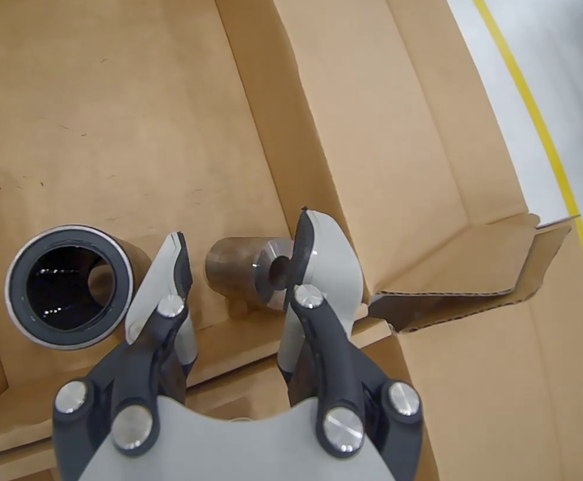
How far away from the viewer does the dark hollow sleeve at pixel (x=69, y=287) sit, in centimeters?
13.0 cm.
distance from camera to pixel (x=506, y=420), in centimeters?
21.4 cm.
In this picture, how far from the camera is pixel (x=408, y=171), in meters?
0.212 m.
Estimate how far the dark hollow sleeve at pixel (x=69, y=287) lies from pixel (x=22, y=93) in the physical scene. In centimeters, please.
14.0 cm.
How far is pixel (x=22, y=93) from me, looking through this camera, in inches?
6.0 in.
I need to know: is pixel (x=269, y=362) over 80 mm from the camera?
Yes.
